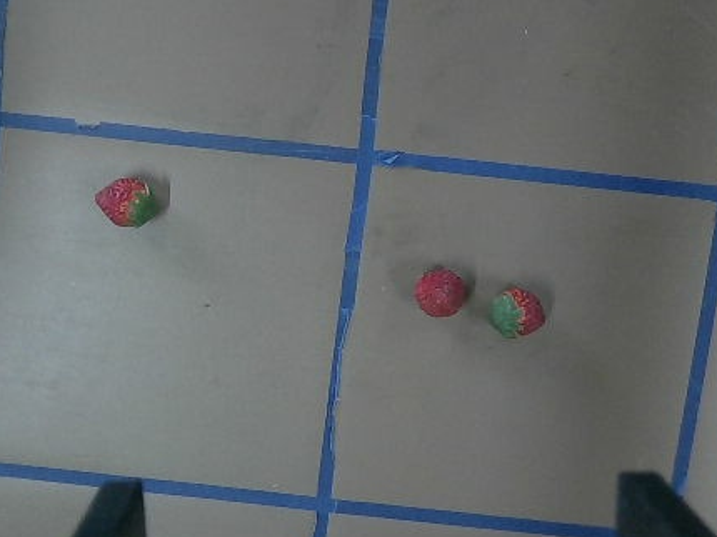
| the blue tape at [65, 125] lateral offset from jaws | Left 17.8 cm. |
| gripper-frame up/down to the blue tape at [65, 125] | Up 8.0 cm. |
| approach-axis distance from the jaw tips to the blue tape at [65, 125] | 34.7 cm. |
